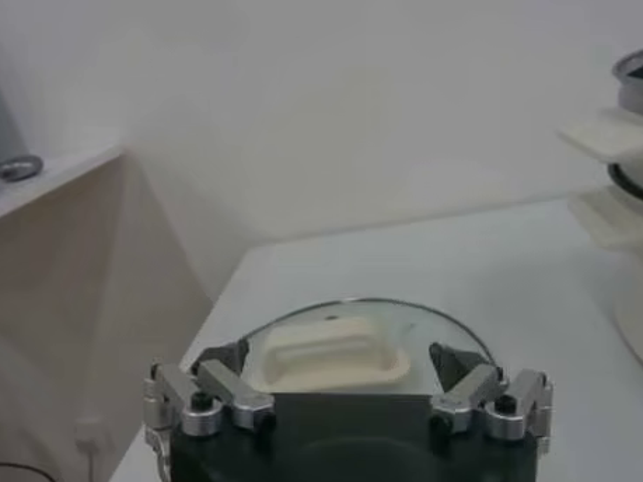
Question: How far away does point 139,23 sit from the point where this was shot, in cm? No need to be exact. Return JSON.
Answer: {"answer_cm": 66}

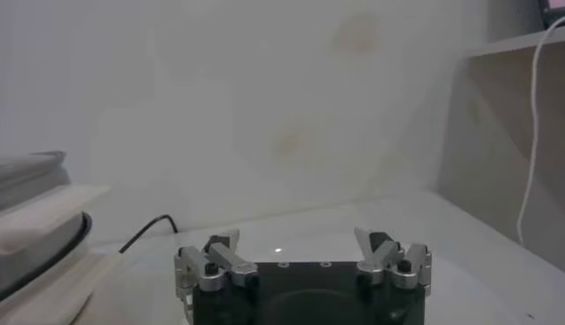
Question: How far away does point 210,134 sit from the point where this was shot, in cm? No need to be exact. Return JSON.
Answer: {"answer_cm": 55}

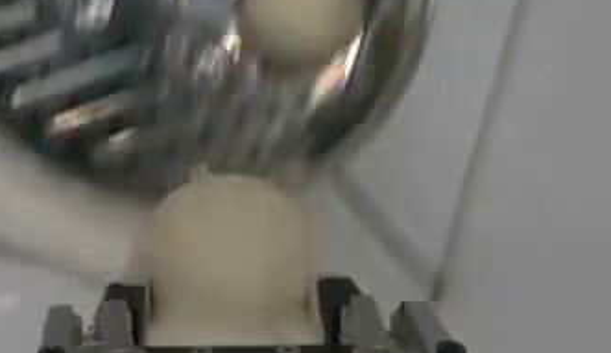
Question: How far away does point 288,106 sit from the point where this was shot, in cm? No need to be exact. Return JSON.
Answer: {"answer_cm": 40}

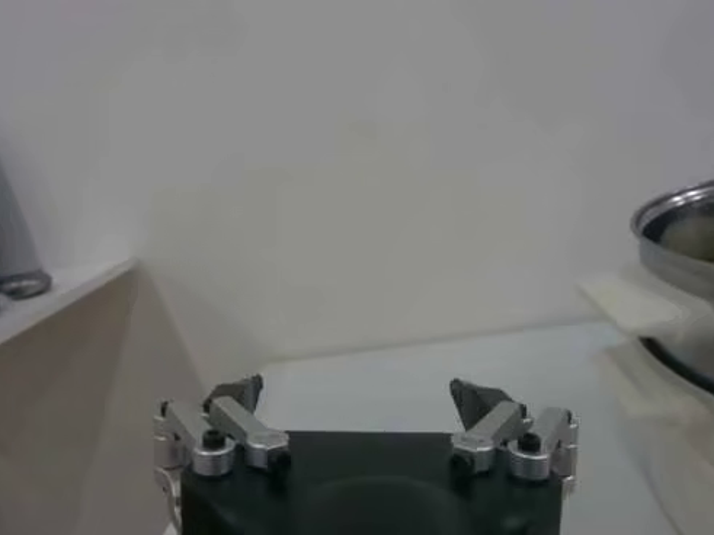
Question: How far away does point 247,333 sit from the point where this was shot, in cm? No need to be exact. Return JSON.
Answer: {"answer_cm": 75}

